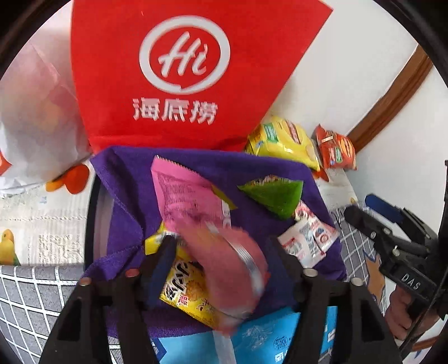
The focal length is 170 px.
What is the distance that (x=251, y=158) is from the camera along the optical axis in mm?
250

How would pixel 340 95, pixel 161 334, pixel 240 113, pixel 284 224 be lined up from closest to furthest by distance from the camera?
1. pixel 161 334
2. pixel 240 113
3. pixel 284 224
4. pixel 340 95

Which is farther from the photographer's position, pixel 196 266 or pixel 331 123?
pixel 331 123

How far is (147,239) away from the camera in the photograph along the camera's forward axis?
0.148 meters

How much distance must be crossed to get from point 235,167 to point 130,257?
18.4cm

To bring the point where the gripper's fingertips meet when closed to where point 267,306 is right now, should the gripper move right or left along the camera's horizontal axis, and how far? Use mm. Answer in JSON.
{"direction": "right", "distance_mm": 50}

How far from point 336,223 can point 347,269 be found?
0.326 ft

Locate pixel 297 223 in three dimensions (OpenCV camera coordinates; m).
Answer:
(0.114, 0.041, 0.231)

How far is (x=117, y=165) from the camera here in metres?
0.180

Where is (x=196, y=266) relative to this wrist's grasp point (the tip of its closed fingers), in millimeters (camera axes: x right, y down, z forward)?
(-20, 27, 8)

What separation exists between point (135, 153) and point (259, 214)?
18.7 centimetres

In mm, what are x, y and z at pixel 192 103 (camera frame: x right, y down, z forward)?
(-31, -99, 168)

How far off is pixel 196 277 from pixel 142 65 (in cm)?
19.5

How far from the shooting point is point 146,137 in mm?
193

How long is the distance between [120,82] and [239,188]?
0.675ft

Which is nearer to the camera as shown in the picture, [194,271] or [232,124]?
[194,271]

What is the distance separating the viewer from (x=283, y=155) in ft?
0.938

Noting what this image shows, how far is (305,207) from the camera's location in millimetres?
243

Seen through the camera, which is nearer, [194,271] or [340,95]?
[194,271]

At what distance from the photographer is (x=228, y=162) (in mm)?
242

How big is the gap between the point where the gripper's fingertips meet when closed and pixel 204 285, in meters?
0.043

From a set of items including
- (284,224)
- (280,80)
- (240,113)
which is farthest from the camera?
(284,224)

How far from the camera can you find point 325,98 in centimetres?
31.0

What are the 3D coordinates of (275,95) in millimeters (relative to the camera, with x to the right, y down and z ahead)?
(64, -116, 170)

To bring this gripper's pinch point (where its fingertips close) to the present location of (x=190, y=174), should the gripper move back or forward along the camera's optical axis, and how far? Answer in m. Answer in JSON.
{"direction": "forward", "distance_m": 0.046}

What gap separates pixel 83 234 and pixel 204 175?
180 millimetres

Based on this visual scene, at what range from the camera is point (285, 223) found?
0.799 ft
